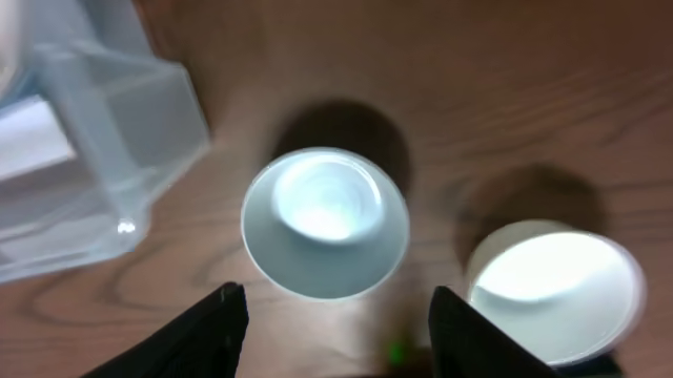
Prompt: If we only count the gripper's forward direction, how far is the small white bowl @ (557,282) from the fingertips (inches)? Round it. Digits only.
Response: 6

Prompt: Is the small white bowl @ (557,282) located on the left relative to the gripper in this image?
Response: No.

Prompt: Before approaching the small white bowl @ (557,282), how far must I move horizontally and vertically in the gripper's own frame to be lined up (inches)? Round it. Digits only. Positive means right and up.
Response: (8, -5)

